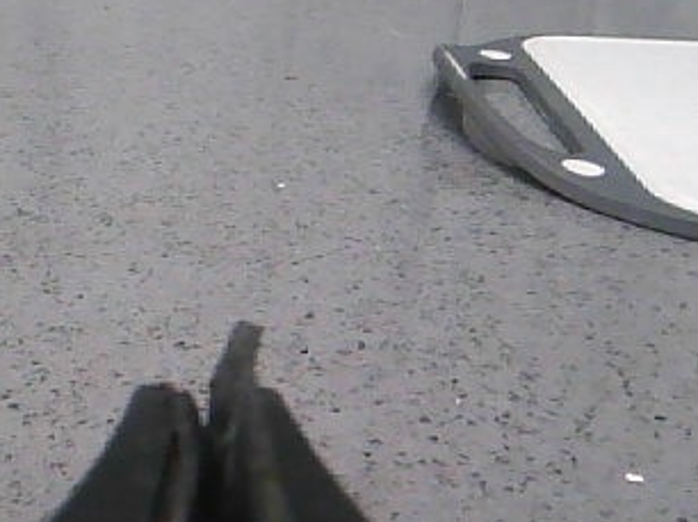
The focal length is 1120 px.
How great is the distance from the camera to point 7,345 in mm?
287

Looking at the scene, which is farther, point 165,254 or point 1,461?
point 165,254

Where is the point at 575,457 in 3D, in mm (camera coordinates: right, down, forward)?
(52, 46, 273)

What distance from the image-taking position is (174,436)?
0.360 ft

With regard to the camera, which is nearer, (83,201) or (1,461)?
(1,461)

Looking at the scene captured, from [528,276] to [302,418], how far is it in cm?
11.1

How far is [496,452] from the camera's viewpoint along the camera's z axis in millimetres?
271

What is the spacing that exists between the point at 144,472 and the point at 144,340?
0.200 meters

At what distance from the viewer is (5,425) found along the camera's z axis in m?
0.257

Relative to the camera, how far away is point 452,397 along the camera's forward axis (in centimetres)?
29.0

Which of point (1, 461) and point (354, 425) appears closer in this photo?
point (1, 461)

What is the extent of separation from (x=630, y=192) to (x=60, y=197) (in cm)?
20.1

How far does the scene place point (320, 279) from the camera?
34.0cm

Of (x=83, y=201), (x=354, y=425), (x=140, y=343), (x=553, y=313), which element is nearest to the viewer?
(x=354, y=425)

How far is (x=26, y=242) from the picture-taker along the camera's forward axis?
0.340 m

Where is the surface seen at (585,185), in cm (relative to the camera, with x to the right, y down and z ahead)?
(8.3, -2.7, 41.1)

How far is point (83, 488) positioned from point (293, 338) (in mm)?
211

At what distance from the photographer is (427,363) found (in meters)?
0.304

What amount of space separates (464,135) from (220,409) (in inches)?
14.24

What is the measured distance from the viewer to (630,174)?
428 mm

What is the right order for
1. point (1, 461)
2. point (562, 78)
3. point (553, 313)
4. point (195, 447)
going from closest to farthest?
point (195, 447) < point (1, 461) < point (553, 313) < point (562, 78)

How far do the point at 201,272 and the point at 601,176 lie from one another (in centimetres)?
16.4

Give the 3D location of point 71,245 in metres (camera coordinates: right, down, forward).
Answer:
(-0.087, -0.005, 0.344)
